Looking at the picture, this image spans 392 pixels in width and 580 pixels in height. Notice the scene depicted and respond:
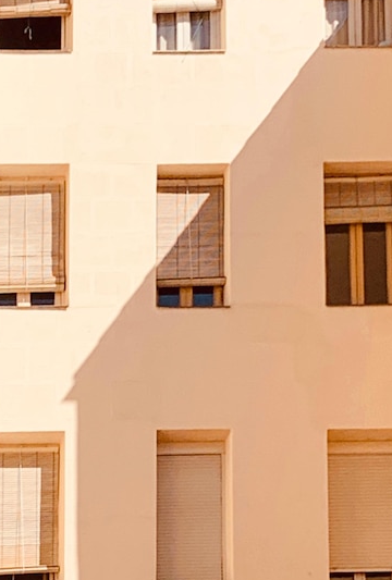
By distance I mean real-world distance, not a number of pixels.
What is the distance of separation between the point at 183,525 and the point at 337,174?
351cm

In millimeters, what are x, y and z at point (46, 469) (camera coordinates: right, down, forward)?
(-1339, 1607, 19295)

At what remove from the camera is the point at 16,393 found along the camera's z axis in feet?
62.7

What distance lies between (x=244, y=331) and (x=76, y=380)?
1558 mm

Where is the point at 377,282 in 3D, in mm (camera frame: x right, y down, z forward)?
(1662, -70, 19764)

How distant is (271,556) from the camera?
18892 mm

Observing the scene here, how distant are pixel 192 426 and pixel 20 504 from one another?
5.55 feet

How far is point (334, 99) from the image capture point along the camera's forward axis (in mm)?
19674

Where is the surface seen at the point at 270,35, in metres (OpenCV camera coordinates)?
(0.68, -2.34, 19.75)

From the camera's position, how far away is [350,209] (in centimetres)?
1979

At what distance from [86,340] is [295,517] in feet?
7.98

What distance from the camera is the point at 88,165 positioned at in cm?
1954

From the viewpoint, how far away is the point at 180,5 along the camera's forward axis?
20.0 meters

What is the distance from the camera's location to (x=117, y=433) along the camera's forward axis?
62.5 ft

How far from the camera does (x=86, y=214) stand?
1947 cm

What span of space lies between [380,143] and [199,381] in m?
2.75

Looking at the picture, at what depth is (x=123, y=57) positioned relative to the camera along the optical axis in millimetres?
19720

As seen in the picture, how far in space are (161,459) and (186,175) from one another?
8.60 ft
